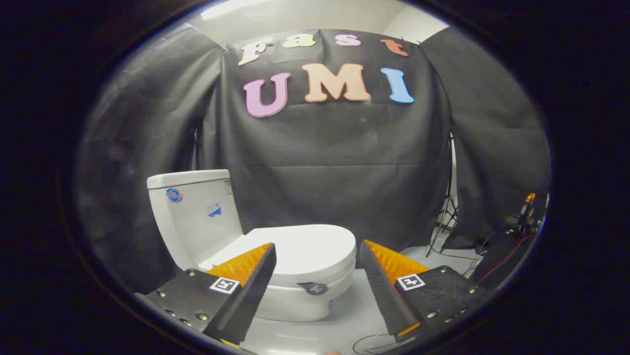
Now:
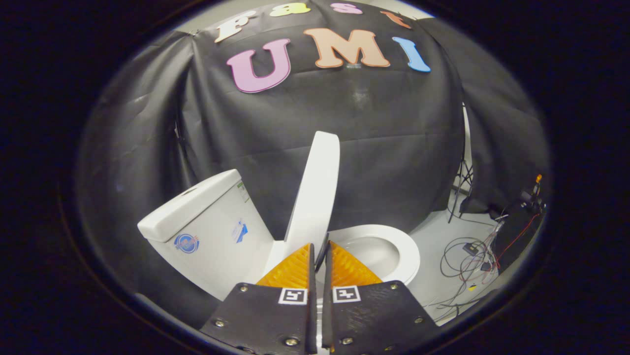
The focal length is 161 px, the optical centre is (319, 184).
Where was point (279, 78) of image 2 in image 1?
[277, 108]
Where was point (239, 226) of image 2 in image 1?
[215, 207]
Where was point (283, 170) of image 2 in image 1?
[267, 182]
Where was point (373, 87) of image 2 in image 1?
[351, 119]
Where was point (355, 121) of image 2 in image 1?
[331, 149]
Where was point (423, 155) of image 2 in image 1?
[394, 184]
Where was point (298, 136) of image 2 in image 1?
[284, 157]
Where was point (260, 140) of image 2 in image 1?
[255, 156]
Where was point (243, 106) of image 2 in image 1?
[248, 126]
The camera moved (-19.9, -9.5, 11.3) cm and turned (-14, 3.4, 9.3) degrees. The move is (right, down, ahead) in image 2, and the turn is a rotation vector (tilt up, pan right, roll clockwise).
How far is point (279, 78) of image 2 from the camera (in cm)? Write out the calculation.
Match in image 1: (277, 108)
Lens distortion: too large to triangulate
Estimated depth ~ 57.3 cm
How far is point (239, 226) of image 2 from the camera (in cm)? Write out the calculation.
Match in image 1: (215, 207)
Lens distortion: too large to triangulate
Estimated depth ~ 39.8 cm
